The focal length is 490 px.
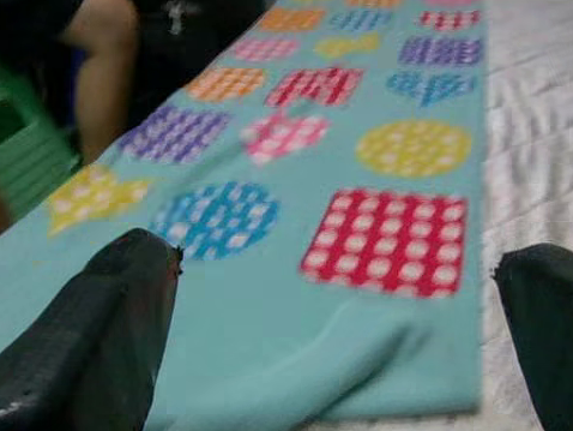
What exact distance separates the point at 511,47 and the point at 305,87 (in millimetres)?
365

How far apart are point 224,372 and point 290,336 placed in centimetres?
5.4

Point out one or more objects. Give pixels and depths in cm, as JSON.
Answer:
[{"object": "blanket", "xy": [313, 315], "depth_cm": 36.8}]

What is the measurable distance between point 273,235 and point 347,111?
28.0 cm

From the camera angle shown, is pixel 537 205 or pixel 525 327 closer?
pixel 525 327

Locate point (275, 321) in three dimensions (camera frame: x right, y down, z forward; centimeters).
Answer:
(-0.9, 8.0, 36.7)

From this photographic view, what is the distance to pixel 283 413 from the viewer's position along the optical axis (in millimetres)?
293

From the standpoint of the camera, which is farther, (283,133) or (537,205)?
(283,133)

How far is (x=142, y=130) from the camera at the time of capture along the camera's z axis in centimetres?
67.5

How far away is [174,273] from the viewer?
0.101 m

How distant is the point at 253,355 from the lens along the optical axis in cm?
33.8

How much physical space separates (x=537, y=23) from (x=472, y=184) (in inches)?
22.85

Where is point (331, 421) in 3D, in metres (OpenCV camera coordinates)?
(0.028, 0.127, 0.294)

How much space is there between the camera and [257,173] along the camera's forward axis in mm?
558

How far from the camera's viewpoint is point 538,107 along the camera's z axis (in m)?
0.630

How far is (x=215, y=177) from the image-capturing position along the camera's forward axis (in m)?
0.562

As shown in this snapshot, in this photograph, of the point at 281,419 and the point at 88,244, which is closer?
the point at 281,419

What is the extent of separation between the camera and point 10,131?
3.351 feet
